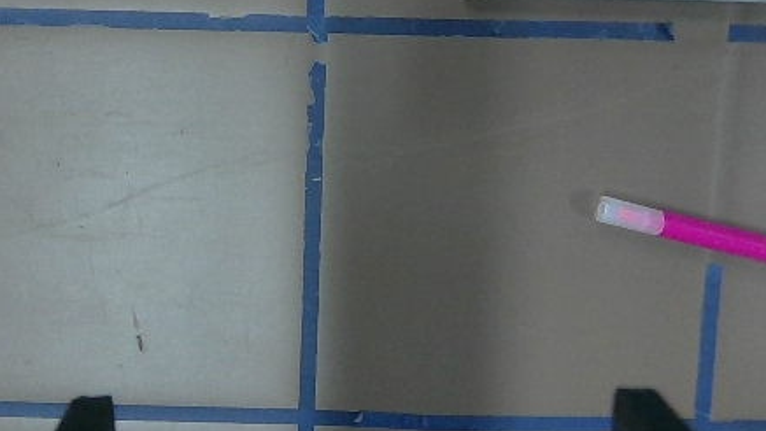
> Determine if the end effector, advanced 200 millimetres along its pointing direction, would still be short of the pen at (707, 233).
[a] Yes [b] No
[a] Yes
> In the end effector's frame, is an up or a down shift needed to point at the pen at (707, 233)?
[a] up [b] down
[b] down
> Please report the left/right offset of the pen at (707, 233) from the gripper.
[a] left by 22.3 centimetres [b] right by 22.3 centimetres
[b] right by 22.3 centimetres
